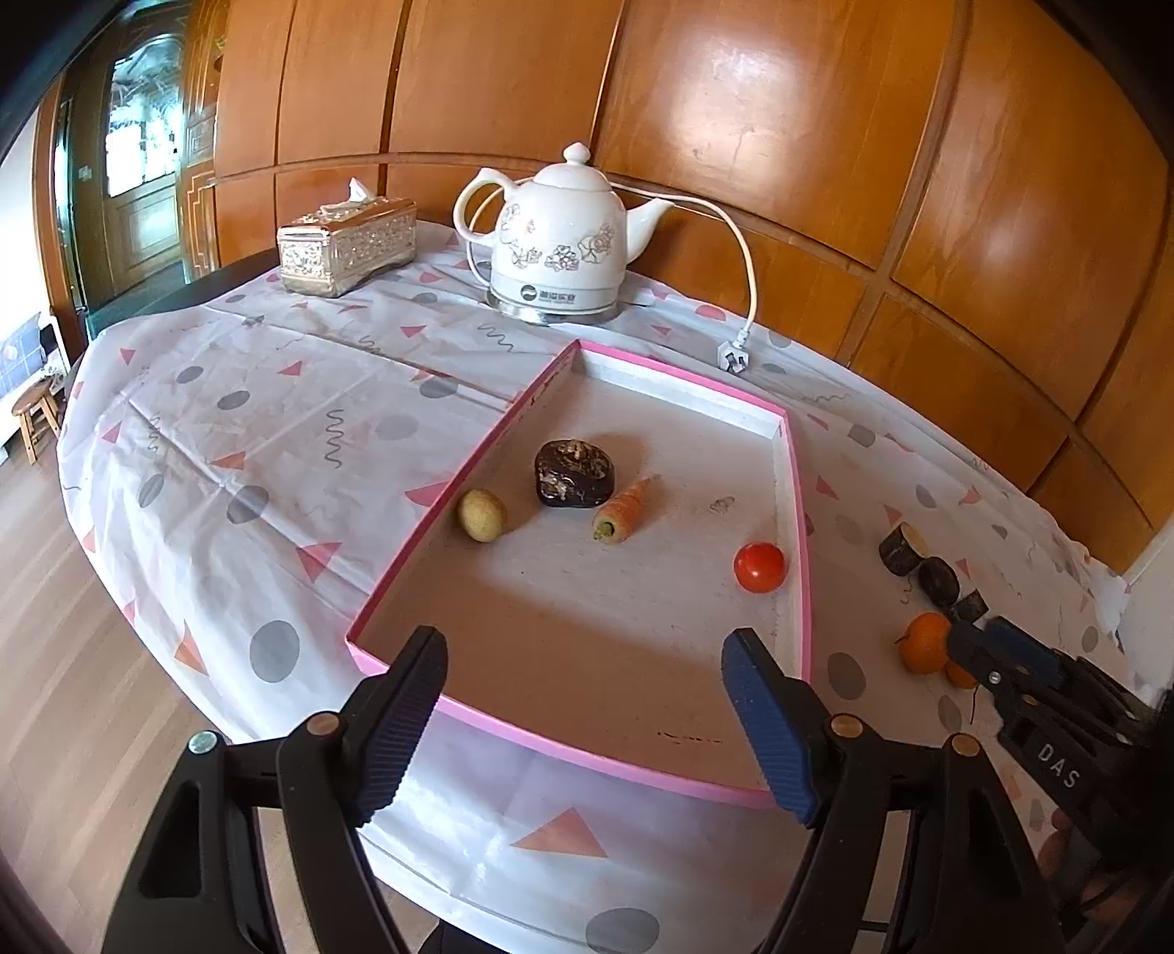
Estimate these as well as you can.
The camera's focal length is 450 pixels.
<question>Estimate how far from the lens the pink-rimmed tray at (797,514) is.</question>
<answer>25 cm.</answer>
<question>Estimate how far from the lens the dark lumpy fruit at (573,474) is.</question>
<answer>24 cm.</answer>
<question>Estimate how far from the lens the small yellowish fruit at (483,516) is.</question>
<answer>21 cm.</answer>
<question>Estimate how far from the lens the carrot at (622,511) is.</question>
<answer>23 cm.</answer>
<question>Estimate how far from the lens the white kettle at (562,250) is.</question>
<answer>38 cm.</answer>
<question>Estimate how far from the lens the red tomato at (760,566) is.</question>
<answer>22 cm.</answer>
